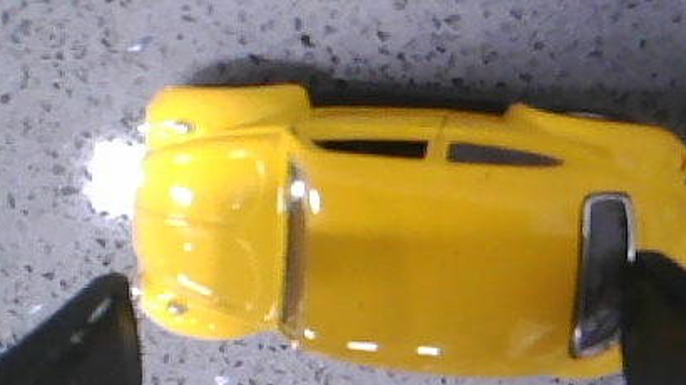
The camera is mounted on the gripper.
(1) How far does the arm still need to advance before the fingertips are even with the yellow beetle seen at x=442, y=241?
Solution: 0.6 inches.
